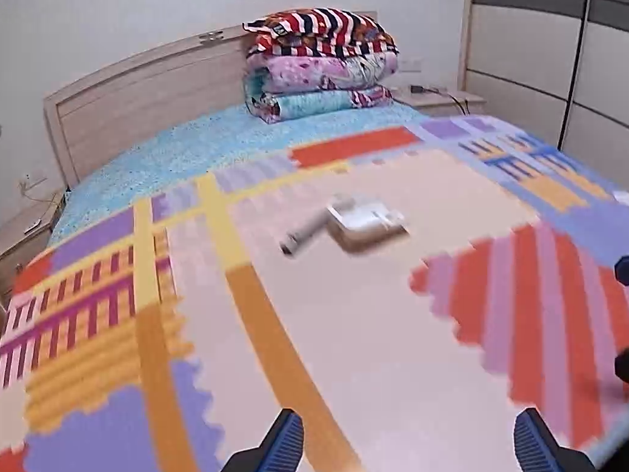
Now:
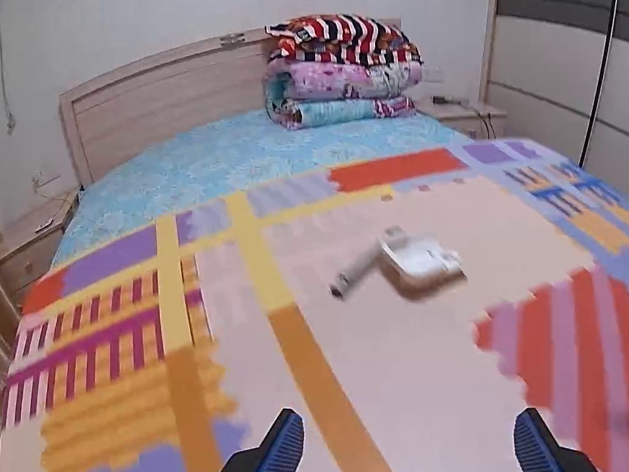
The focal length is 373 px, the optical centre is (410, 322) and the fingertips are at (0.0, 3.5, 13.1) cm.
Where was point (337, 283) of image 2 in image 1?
[287, 242]
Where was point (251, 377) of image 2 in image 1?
[208, 325]
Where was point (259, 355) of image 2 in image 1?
[215, 306]
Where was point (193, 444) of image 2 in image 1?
[154, 383]
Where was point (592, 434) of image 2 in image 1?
[531, 383]
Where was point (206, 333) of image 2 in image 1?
[171, 292]
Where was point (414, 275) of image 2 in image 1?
[354, 230]
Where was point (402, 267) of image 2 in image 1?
[344, 224]
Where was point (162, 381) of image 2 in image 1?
[131, 334]
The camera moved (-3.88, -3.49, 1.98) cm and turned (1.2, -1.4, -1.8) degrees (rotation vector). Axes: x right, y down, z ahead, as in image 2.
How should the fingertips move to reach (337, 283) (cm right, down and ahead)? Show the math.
Match in image 1: (287, 242)
Lens distortion: too large to triangulate
Estimated depth ≈ 28.7 cm
Right of the camera ≈ -5.8 cm
Down from the camera ≈ -3.1 cm
From the fingertips = (right, down, depth) − fingertips = (-5.8, -3.1, 28.7) − (0.0, 3.5, 13.1) = (-5.8, -6.6, 15.6) cm
Between the fingers? no
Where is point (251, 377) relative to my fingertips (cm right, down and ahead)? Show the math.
Match in image 1: (208, 325)
Lens distortion: too large to triangulate
Estimated depth ≈ 23.3 cm
Right of the camera ≈ -10.7 cm
Down from the camera ≈ 3.7 cm
From the fingertips = (right, down, depth) − fingertips = (-10.7, 3.7, 23.3) − (0.0, 3.5, 13.1) = (-10.7, 0.2, 10.2) cm
Between the fingers? no
